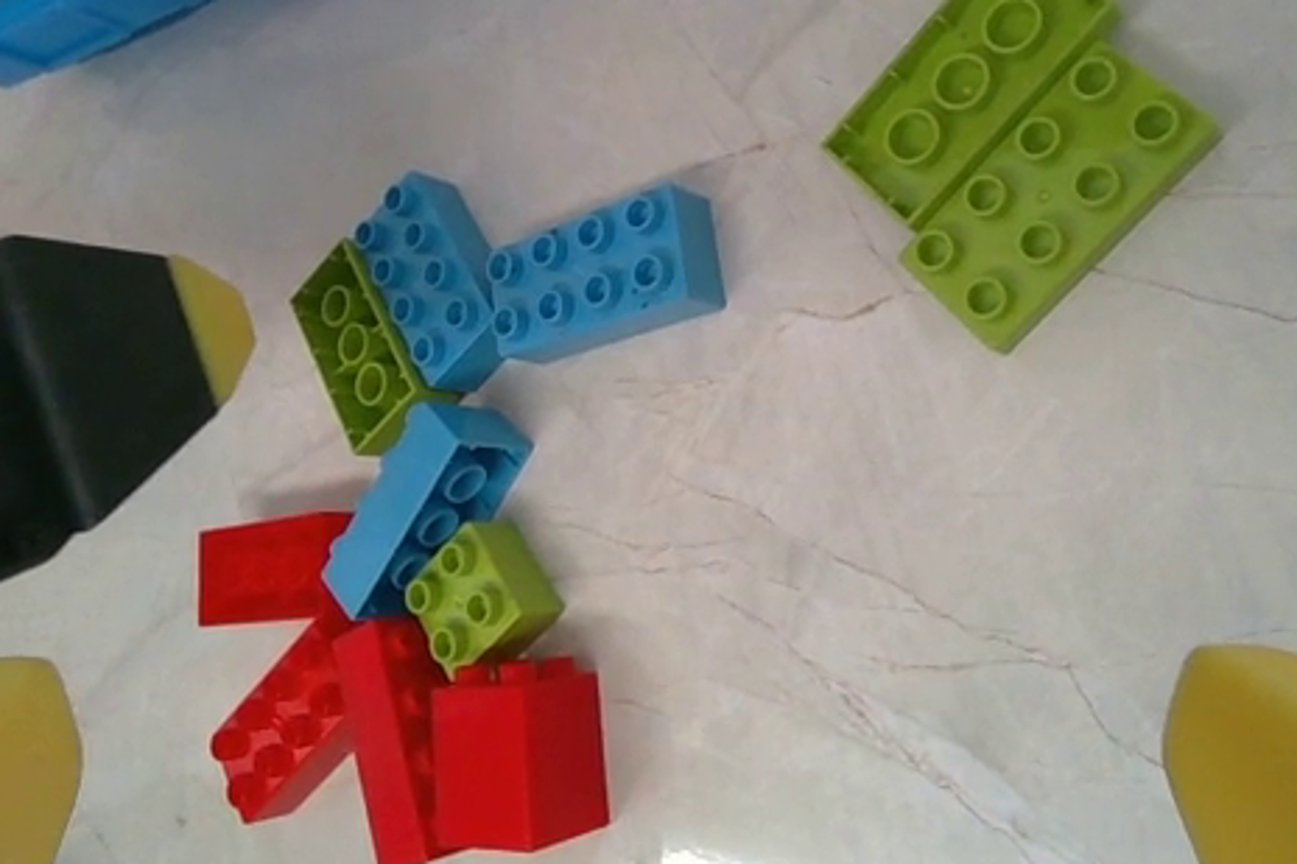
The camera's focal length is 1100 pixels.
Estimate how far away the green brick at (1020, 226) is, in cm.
22.4
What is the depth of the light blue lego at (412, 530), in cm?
31.2
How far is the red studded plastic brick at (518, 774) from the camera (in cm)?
25.3
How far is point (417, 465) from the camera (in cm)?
30.3
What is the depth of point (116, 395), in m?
0.223
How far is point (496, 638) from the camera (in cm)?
29.2
